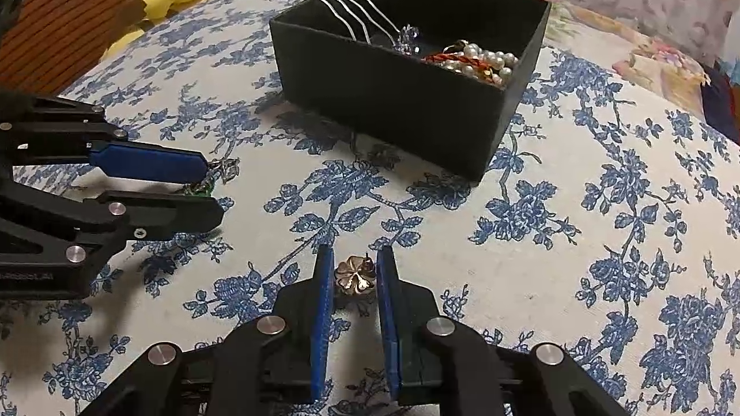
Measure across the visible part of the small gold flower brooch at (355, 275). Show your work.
Actual size ≈ 1.6 cm
Edges: (355, 255), (355, 296)
Apparent size = 296 - 255 = 41 px
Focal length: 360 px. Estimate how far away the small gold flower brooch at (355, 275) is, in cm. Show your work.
Distance = focal length · actual size / apparent size = 360 · 1.6 / 41 = 14.0 cm
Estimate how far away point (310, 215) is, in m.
0.162
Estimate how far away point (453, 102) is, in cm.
14.3
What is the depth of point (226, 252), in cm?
15.0
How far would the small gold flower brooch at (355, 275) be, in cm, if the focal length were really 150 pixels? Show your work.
Distance = focal length · actual size / apparent size = 150 · 1.6 / 41 = 5.9 cm
